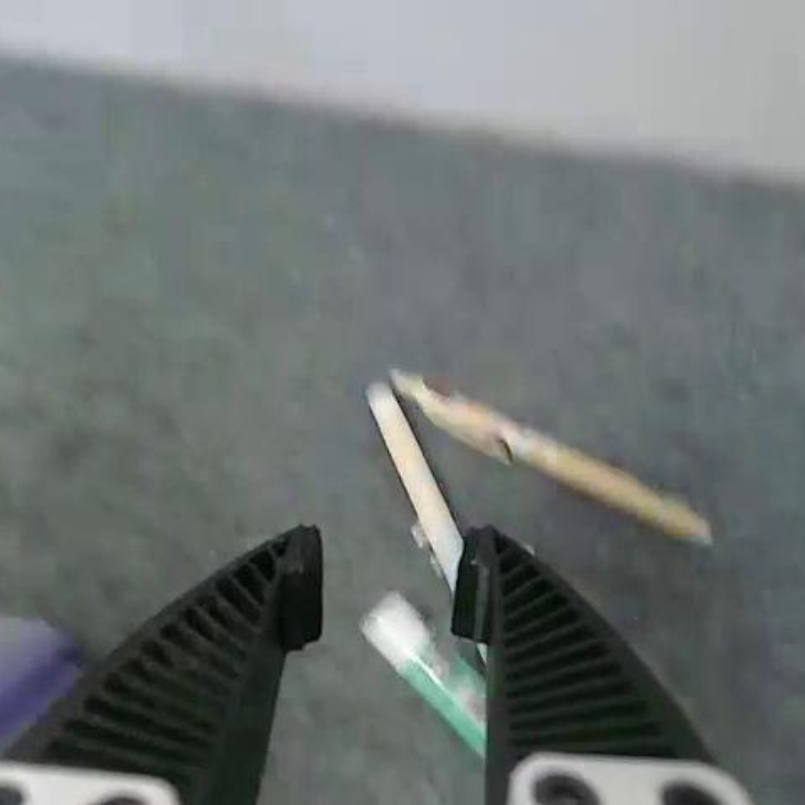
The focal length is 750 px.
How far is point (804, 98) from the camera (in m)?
0.369
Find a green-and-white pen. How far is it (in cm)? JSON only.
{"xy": [418, 658], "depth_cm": 27.3}
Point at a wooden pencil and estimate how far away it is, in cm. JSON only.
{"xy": [552, 455], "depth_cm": 31.3}
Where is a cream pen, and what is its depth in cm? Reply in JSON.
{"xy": [411, 462], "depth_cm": 29.8}
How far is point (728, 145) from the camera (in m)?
0.397
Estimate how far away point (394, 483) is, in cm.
30.3
